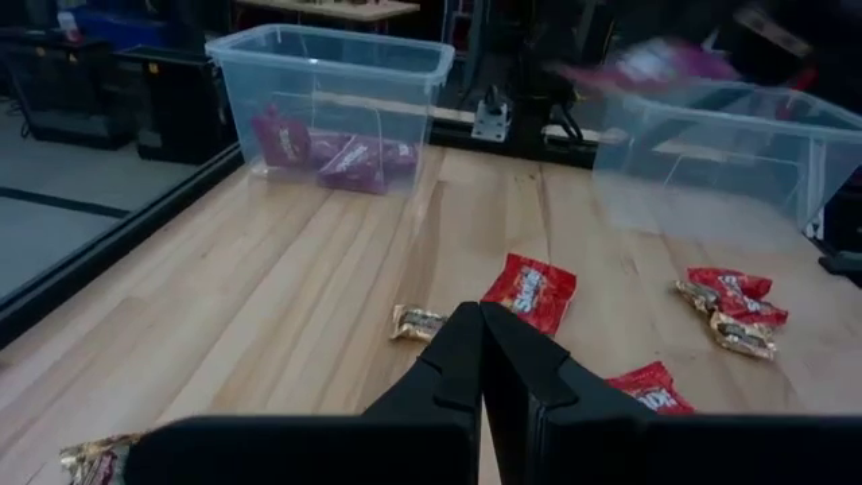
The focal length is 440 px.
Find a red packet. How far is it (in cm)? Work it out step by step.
Position in the image: (534, 287)
Edge pixels: (501, 272), (566, 308)
Size in pixels = sqrt((566 - 501)^2 + (308 - 272)^2) = 74 px
Real size: about 6.7 cm
Depth = focal length * real size / size in pixels = 440 * 6.7 / 74 = 39.8 cm
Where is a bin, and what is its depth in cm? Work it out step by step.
Position in the image: (333, 89)
Edge pixels: (230, 95), (429, 120)
Size in pixels = sqrt((429 - 230)^2 + (120 - 95)^2) = 201 px
Real size: about 22.1 cm
Depth = focal length * real size / size in pixels = 440 * 22.1 / 201 = 48.4 cm
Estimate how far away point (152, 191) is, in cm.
209.8
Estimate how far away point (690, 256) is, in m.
0.48
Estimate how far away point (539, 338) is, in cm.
8.2
